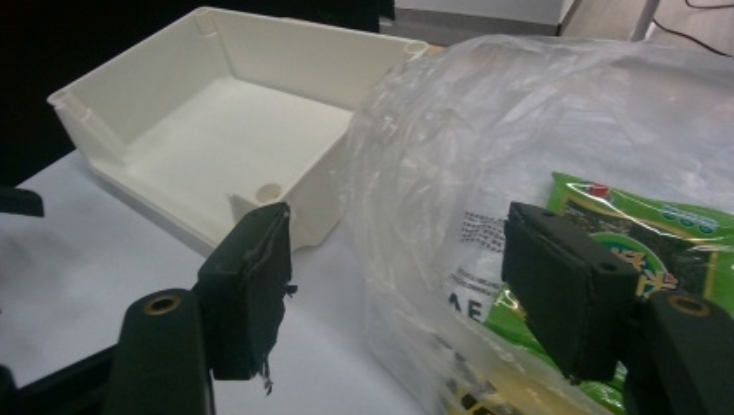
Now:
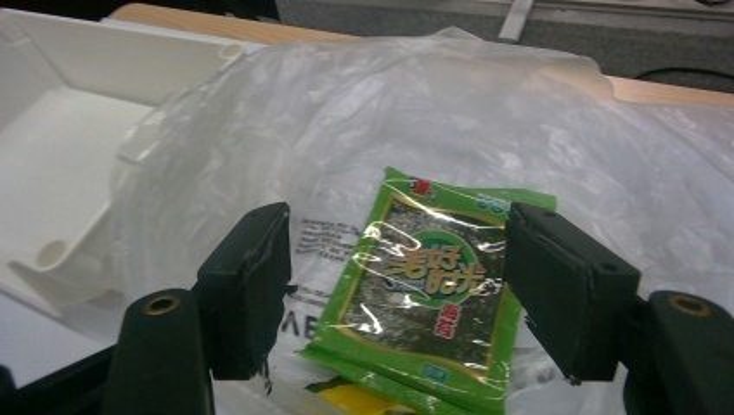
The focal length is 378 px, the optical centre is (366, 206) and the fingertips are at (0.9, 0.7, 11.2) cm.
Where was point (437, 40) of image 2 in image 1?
[646, 46]
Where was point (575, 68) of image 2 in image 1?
out of view
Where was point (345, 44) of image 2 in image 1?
[554, 40]
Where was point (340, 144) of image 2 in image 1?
[500, 146]
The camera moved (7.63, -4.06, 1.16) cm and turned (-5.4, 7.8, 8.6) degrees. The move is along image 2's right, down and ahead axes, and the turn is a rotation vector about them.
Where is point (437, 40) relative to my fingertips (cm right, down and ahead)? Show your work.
In image 1: (646, 46)
Lens distortion: small
With the camera's turn undone = (646, 46) rotated by (5.4, -7.8, -8.6) degrees = (557, -18)
Disparity in x = 557 − 437 = 120 px
Pixels from centre = 557 − 366 = 191 px
Depth = (focal length × move right − pixels from centre × move ahead) / disparity = (378 × 7.63 − 191 × 1.16) / 120 = (2884.14 − 221.56) / 120 = 2662.58 / 120 = 22.2 cm
Right of the camera ≈ 4.2 cm
Down from the camera ≈ -9.9 cm
Offset = (right, down, depth) − fingertips = (4.2, -9.9, 22.2) − (0.9, 0.7, 11.2) = (3.3, -10.6, 11.0) cm
Between the fingers? no
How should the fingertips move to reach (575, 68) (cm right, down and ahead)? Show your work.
In image 1: out of view, so can't triangulate
Depth by eye ≈ 23.7 cm
Right of the camera ≈ 13.3 cm
Down from the camera ≈ -8.8 cm
Offset = (right, down, depth) − fingertips = (13.3, -8.8, 23.7) − (0.9, 0.7, 11.2) = (12.4, -9.5, 12.5) cm
Between the fingers? no
